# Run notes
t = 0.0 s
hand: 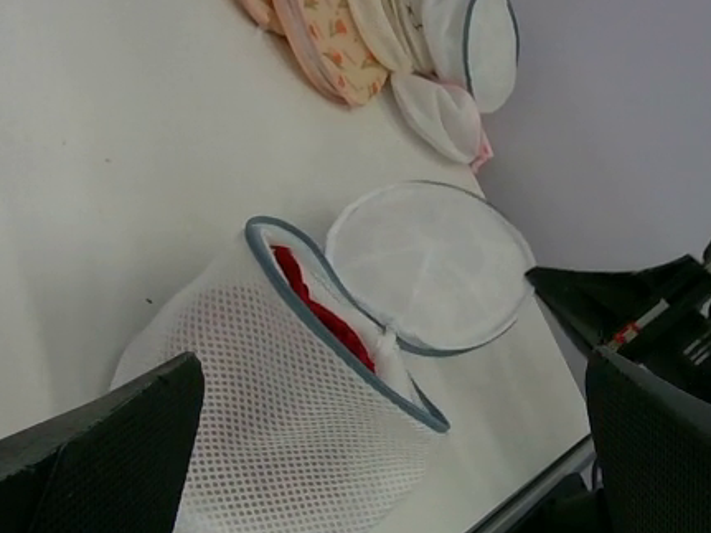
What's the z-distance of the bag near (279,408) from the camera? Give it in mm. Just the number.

327

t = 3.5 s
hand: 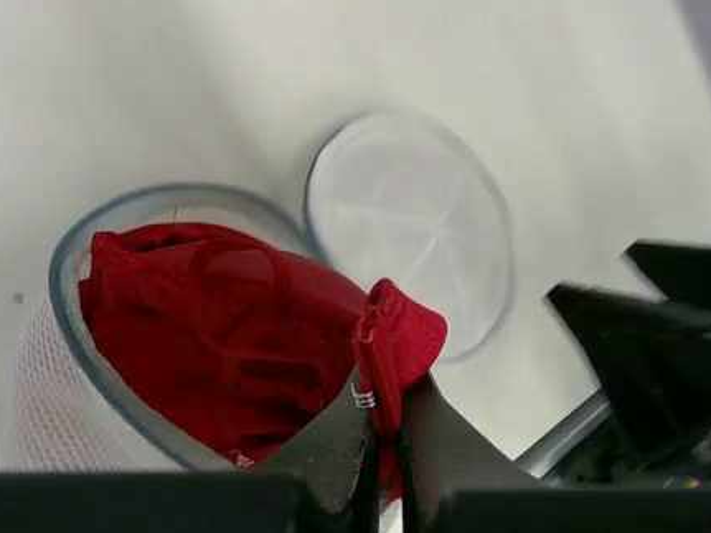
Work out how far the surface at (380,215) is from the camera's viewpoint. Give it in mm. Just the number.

410

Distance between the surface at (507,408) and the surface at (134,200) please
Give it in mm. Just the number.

272

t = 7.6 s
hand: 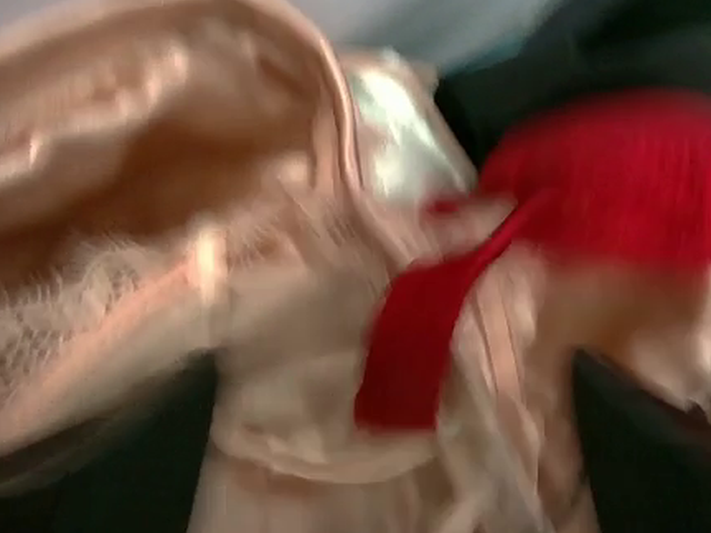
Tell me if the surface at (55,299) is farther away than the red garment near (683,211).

no

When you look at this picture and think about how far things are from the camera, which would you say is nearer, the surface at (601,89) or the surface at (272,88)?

surface at (272,88)

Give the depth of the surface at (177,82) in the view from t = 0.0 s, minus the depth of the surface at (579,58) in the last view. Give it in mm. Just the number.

348

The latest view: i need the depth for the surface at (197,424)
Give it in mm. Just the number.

135

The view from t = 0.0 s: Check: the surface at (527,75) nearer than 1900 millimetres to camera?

yes

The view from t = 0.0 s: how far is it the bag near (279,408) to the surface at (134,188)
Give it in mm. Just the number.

214

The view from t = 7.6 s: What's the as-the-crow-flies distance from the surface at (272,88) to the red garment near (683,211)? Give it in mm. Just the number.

106

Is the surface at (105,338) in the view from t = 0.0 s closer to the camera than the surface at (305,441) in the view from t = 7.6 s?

no

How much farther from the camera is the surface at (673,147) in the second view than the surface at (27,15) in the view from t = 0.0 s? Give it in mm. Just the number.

71

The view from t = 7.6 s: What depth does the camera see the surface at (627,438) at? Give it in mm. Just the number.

108

